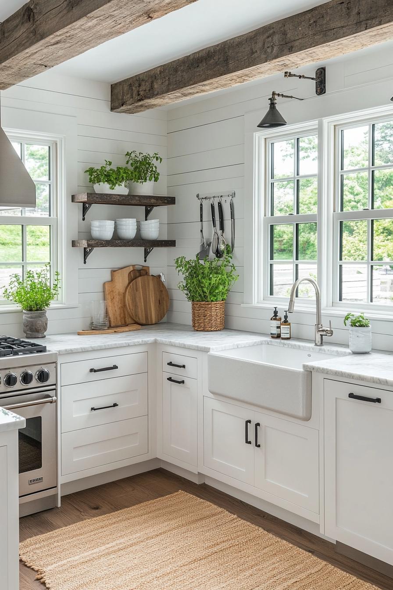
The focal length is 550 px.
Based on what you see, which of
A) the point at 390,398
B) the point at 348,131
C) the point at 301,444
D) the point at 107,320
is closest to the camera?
the point at 390,398

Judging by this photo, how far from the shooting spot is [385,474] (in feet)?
7.77

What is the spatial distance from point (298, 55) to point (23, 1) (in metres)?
1.37

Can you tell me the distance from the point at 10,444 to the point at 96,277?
243cm

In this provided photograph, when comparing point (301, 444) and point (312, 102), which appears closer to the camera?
point (301, 444)

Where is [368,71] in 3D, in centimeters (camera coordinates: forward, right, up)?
(315, 98, 127)

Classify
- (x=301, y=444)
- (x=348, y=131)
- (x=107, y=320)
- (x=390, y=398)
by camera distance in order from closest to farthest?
(x=390, y=398), (x=301, y=444), (x=348, y=131), (x=107, y=320)

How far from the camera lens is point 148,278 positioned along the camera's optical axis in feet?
14.3

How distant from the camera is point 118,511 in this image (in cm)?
316

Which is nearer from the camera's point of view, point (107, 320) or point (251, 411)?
point (251, 411)

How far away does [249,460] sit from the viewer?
3.08m

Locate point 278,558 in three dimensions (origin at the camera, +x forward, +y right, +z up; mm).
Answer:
(2607, 389, -1243)

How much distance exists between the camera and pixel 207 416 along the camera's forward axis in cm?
334

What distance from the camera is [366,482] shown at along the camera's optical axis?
2445 mm

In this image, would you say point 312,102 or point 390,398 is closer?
point 390,398

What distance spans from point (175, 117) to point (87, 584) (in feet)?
11.1

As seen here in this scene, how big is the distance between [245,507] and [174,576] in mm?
780

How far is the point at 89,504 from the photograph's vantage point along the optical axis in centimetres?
327

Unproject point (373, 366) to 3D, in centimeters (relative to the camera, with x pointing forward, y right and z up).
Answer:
(264, 85, -34)

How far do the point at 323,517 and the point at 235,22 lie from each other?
2.54m

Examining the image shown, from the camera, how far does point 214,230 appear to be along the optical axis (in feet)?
13.6

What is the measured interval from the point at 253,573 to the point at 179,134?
127 inches

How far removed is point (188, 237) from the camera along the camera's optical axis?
14.3 ft
